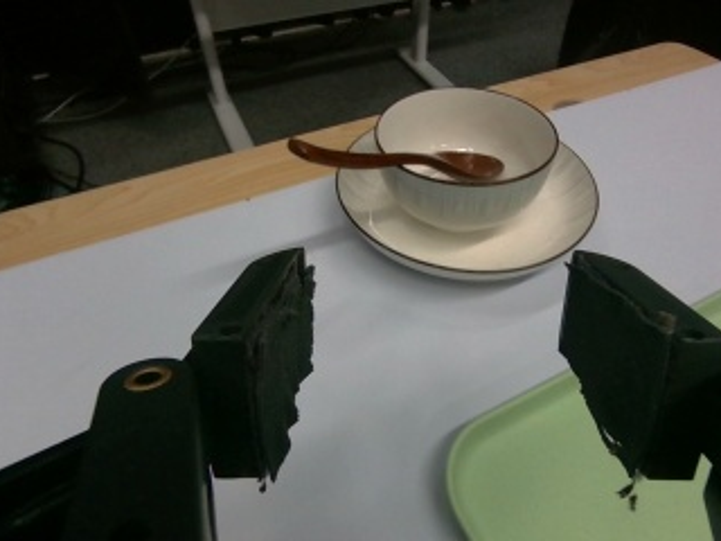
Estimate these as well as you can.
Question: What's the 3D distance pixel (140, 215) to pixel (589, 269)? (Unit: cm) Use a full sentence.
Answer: A string stretched from pixel (140, 215) to pixel (589, 269) would measure 37.9 cm.

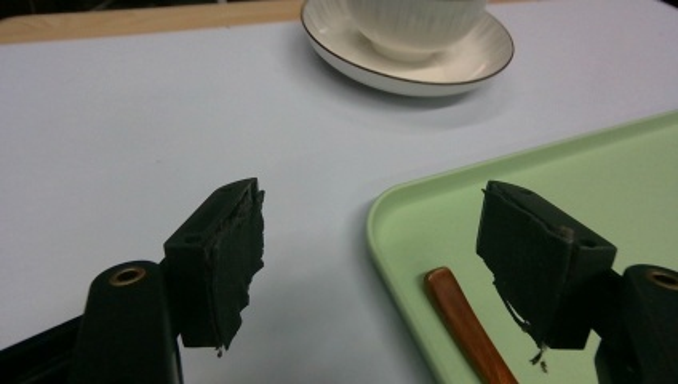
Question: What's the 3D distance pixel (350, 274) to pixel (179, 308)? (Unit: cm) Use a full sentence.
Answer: A string stretched from pixel (350, 274) to pixel (179, 308) would measure 11.4 cm.

